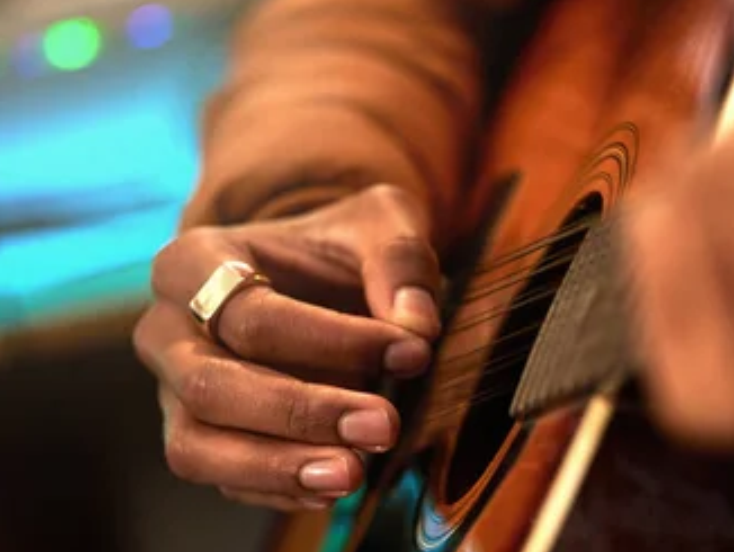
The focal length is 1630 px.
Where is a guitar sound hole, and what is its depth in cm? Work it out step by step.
Position in the image: (512, 357)
Opposite edges: (449, 503), (588, 197)
Size in pixels = sqrt((588 - 449)**2 + (503 - 197)**2) = 336 px
Actual size ~ 9.4 cm
Distance from the camera = focal length * actual size / size in pixels = 1630 * 9.4 / 336 = 45.6 cm
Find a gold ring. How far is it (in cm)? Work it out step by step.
Position in the image: (221, 294)
Opposite edges: (199, 321), (248, 264)
Size in pixels = sqrt((248 - 199)**2 + (321 - 264)**2) = 75 px
Actual size ~ 2.2 cm
Distance from the camera = focal length * actual size / size in pixels = 1630 * 2.2 / 75 = 47.8 cm
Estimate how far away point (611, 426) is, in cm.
40.3
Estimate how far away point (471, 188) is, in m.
0.554
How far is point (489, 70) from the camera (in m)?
0.594
